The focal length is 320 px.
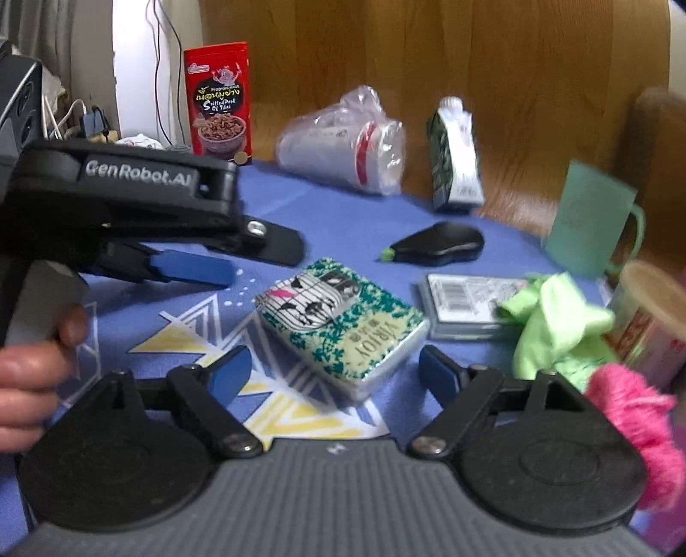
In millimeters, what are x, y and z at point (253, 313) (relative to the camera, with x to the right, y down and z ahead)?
(-47, 24, 187)

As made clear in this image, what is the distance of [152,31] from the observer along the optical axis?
47.2cm

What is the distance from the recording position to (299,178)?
38.4 cm

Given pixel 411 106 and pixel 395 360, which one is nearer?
pixel 395 360

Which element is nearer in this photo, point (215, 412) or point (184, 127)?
point (215, 412)

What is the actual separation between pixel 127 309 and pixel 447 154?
327 mm

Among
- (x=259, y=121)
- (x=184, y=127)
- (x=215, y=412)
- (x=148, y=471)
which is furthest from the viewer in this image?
(x=184, y=127)

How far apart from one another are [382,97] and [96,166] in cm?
40.1

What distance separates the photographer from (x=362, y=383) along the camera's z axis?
124 mm

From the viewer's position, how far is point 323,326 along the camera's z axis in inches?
5.77

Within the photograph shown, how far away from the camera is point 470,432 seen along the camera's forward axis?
6.3cm

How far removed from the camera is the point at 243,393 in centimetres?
14.2

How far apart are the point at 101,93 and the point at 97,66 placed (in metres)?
0.074

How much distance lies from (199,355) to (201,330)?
0.77 inches

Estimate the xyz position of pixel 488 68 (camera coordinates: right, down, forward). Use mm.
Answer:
(188, -245, 292)

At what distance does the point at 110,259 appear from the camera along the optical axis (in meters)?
0.142

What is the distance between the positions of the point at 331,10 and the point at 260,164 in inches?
10.16

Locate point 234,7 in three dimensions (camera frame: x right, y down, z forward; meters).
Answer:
(-0.172, -0.471, 0.402)

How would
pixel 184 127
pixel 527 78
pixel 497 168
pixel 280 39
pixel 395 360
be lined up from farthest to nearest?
pixel 184 127 > pixel 280 39 > pixel 497 168 > pixel 527 78 > pixel 395 360

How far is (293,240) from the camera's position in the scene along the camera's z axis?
0.416 feet

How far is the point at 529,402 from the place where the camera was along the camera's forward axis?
68 mm

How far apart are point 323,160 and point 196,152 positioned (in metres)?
0.198

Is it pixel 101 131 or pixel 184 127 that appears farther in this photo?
pixel 184 127
